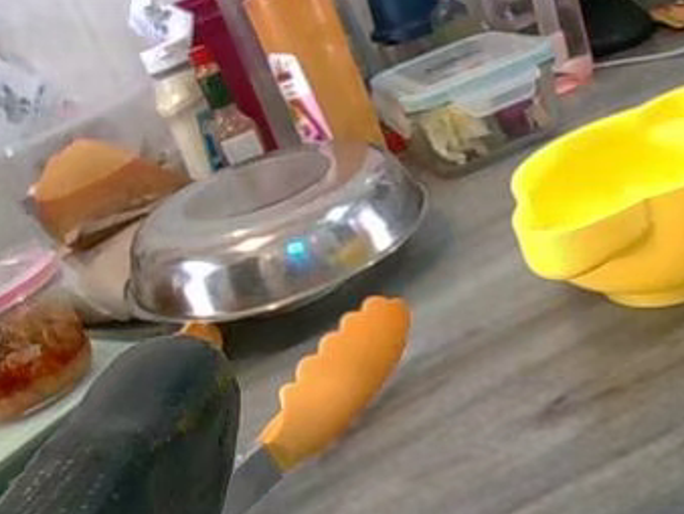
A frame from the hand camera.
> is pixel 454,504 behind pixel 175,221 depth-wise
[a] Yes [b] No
[b] No
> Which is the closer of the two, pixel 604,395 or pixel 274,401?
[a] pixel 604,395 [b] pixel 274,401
[a] pixel 604,395
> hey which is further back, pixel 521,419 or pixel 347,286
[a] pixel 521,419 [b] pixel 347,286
[b] pixel 347,286
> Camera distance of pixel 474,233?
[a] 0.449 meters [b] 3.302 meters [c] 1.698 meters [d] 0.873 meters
[a] 0.449 meters
